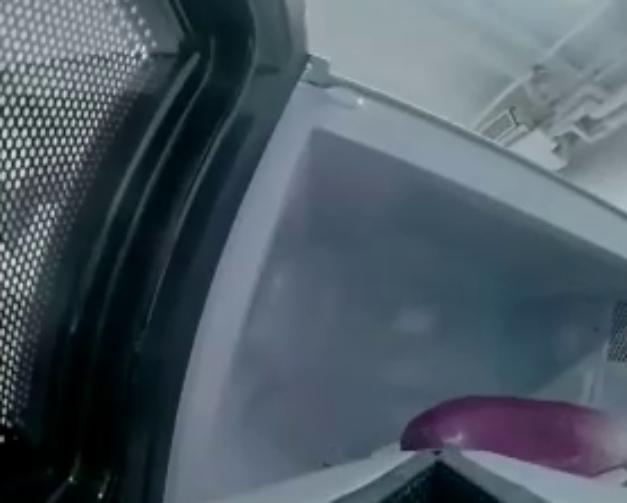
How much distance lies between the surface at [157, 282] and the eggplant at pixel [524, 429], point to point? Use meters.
The distance is about 0.157 m.
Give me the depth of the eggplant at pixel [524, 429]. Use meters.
Estimated at 0.119 m.
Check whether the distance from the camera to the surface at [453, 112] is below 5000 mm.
Yep.
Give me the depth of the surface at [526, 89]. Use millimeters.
The camera is 2383 mm from the surface at [526, 89].
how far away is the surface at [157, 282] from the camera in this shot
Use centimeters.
It's roughly 11.8 cm from the lens.
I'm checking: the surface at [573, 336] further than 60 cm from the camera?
Nope.
